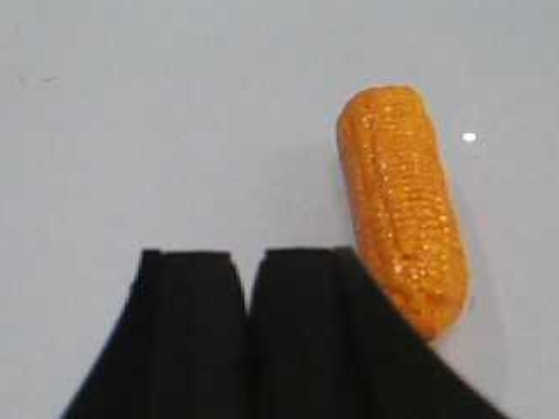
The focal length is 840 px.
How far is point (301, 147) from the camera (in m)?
0.435
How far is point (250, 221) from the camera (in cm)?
39.2
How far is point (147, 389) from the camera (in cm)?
8.8
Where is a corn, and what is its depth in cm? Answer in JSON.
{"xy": [402, 211], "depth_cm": 32.0}
